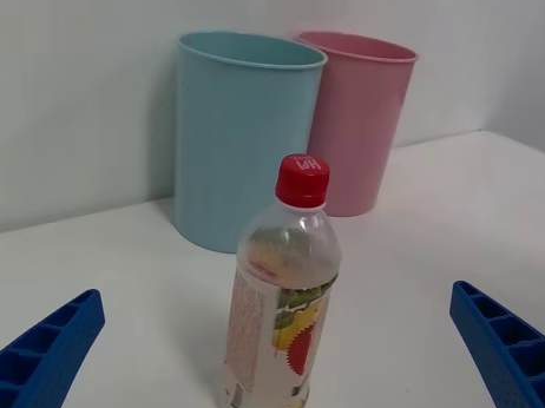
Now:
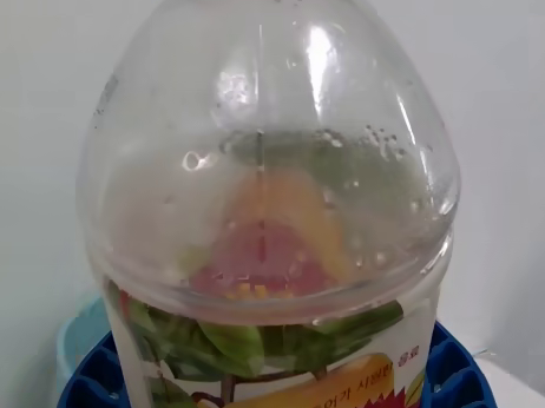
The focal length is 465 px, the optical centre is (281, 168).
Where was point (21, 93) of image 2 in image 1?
out of view
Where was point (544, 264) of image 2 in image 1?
out of view
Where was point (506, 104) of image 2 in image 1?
out of view
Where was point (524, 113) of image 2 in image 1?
out of view
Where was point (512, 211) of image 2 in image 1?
out of view
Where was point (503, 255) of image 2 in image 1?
[503, 30]
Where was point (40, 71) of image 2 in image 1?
out of view
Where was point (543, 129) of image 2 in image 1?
out of view
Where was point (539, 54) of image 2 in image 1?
out of view
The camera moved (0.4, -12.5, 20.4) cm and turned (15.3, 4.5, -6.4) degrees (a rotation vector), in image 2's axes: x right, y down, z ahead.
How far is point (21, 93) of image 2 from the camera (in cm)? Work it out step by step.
In image 1: out of view, so can't triangulate
Depth by eye ~ 29.3 cm
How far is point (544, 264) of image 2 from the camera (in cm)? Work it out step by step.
In image 1: out of view, so can't triangulate
Depth by eye ~ 95.4 cm
